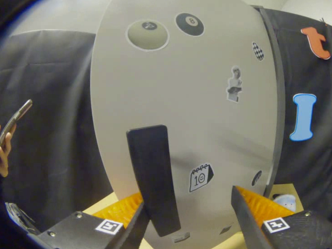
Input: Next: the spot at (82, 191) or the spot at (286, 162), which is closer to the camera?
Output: Of the spot at (82, 191) and the spot at (286, 162), the lower depth value goes to the spot at (286, 162).
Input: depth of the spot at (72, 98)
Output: The distance between the lens and the spot at (72, 98) is 73 centimetres.
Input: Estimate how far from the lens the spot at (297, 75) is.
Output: The spot at (297, 75) has a depth from the camera of 46 centimetres.
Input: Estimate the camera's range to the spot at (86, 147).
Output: Along the camera's viewing axis, the spot at (86, 147) is 83 centimetres out.
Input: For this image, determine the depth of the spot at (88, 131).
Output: Relative to the camera, the spot at (88, 131) sits at a depth of 84 centimetres.
